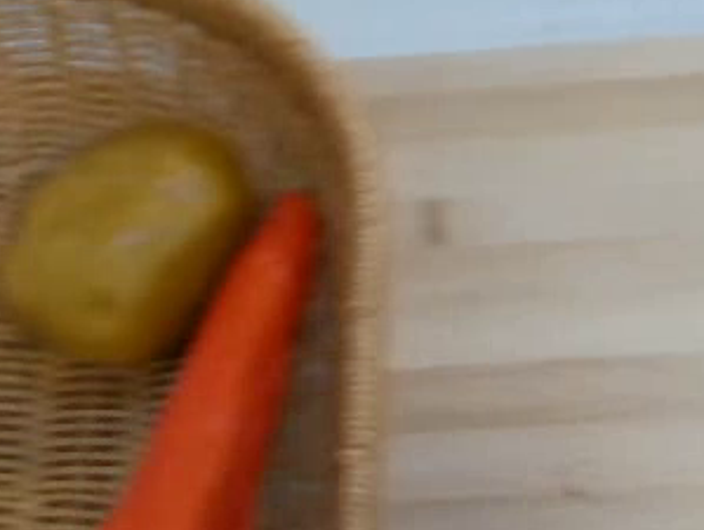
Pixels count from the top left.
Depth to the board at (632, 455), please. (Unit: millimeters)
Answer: Looks like 440 millimeters.
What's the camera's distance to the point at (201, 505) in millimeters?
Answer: About 400 millimeters from the camera.
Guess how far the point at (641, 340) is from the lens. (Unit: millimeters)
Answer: Depth: 463 millimeters.
